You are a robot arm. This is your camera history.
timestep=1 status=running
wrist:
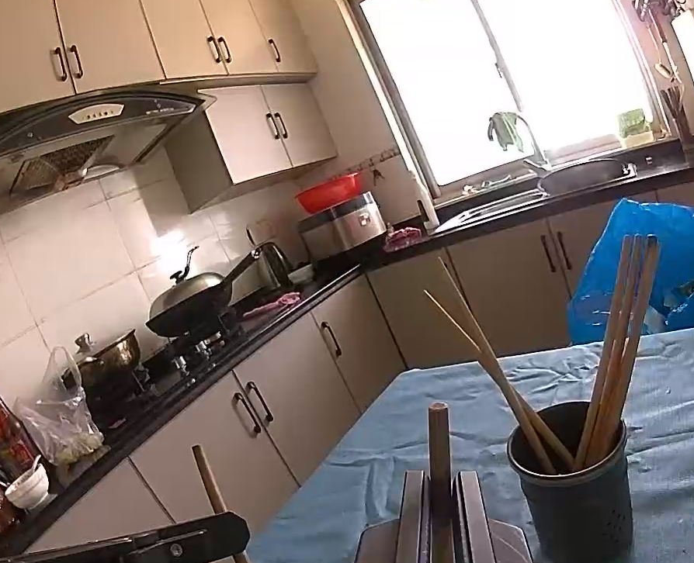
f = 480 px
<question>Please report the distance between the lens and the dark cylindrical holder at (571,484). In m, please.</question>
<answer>0.24 metres.</answer>
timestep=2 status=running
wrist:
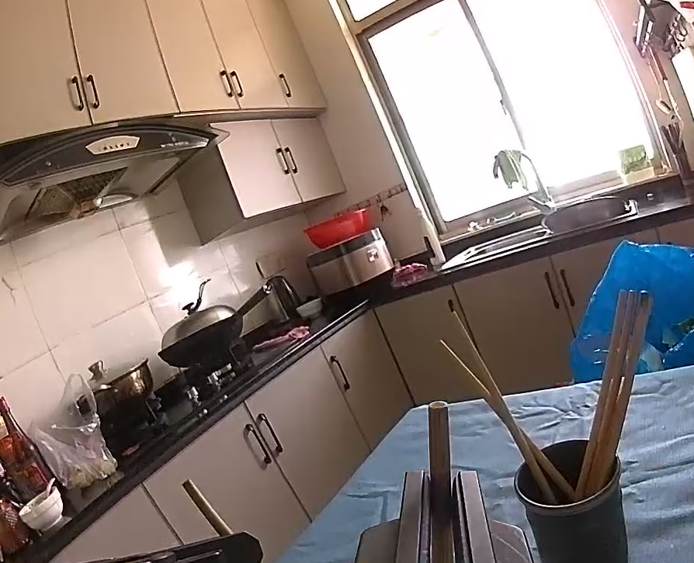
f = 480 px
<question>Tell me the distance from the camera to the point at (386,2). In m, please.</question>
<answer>2.14 metres.</answer>
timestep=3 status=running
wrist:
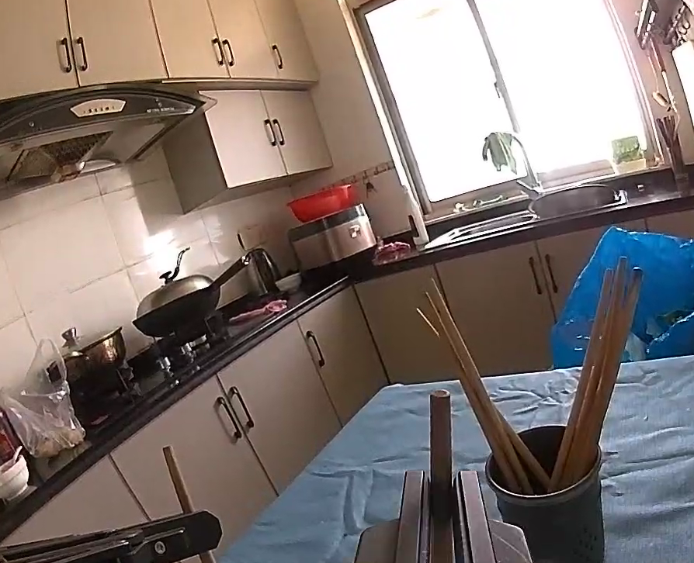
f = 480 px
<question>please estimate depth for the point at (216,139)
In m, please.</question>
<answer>1.76 metres.</answer>
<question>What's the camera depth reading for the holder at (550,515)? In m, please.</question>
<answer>0.25 metres.</answer>
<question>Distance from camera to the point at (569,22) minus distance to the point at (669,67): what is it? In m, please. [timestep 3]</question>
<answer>0.36 metres.</answer>
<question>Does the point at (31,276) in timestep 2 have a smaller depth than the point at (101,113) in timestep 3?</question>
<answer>No.</answer>
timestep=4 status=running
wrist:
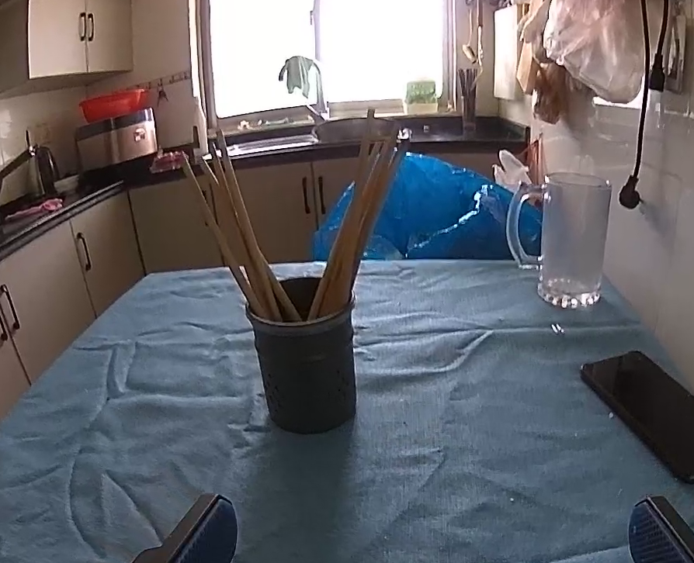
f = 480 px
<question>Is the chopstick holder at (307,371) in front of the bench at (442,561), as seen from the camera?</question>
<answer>No.</answer>
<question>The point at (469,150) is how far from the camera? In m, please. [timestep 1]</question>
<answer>2.14 metres.</answer>
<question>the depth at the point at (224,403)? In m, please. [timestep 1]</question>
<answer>1.21 metres.</answer>
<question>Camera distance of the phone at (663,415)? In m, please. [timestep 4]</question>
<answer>0.31 metres.</answer>
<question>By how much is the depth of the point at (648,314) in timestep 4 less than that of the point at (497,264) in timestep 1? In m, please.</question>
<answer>0.91 metres.</answer>
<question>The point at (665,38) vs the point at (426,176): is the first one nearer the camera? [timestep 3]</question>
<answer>Yes.</answer>
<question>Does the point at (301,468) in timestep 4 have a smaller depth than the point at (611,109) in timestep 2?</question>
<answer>Yes.</answer>
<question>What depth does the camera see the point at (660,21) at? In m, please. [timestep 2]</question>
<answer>1.08 metres.</answer>
